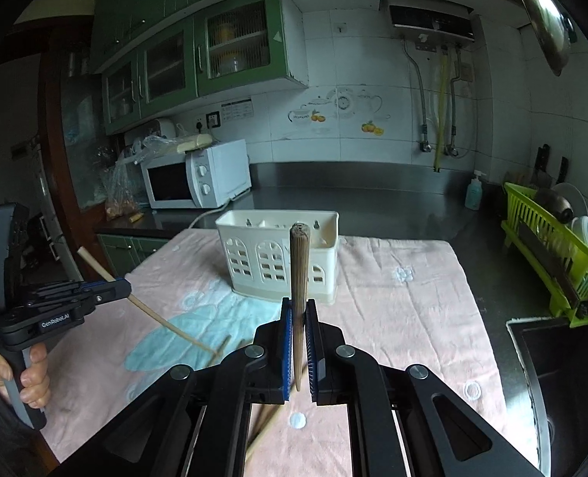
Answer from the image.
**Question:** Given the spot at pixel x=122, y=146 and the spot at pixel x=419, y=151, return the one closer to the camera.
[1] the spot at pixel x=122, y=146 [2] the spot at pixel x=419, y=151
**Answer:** [2]

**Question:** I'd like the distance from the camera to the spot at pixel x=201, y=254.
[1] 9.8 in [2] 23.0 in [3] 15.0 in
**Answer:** [2]

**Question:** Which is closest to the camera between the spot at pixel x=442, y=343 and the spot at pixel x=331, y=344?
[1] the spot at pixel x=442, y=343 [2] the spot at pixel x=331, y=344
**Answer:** [2]

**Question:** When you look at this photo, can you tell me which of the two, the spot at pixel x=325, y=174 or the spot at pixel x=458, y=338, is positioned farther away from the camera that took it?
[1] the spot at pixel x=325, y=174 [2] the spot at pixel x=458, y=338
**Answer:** [1]

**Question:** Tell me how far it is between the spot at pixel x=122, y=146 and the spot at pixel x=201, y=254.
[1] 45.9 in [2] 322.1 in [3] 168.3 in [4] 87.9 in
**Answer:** [1]

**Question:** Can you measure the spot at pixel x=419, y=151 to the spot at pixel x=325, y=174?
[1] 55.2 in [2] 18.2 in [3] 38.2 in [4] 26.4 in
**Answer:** [2]

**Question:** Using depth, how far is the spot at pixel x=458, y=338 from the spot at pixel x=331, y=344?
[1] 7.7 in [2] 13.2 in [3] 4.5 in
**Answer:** [2]

